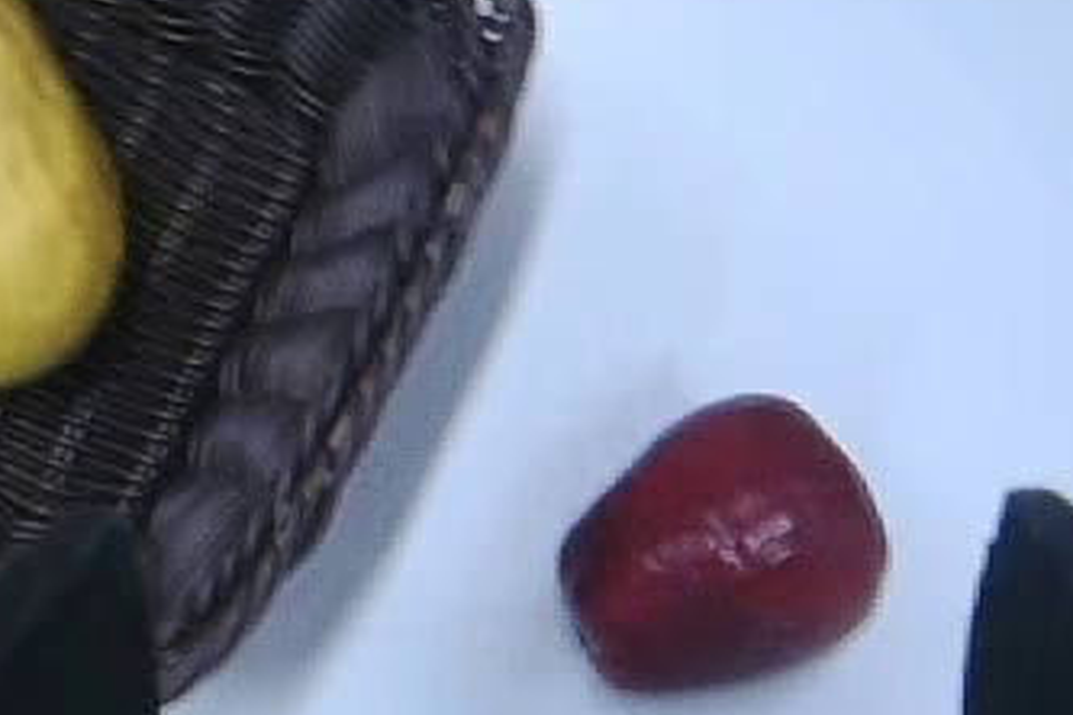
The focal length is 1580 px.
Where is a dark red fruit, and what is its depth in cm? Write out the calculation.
Location: (726, 558)
Edge pixels: (579, 611), (864, 484)
Size in the image = sqrt((864 - 579)**2 + (611 - 484)**2) = 312 px
Actual size ~ 7.7 cm
Depth = focal length * actual size / size in the image = 1580 * 7.7 / 312 = 39.0 cm
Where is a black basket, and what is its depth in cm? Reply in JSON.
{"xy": [291, 33], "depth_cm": 40.7}
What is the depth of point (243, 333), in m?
0.417
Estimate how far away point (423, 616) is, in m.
0.431
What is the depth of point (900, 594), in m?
0.460
